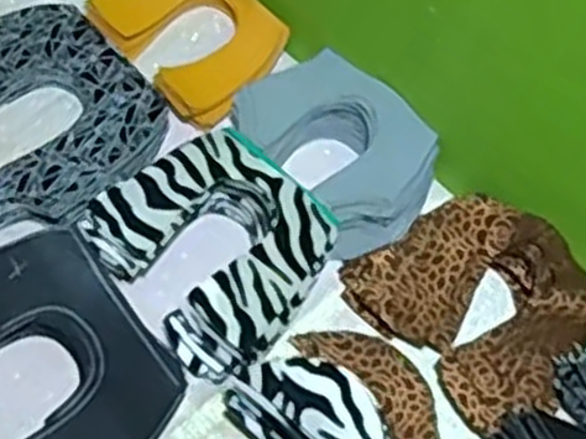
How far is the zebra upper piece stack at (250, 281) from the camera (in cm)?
66.6
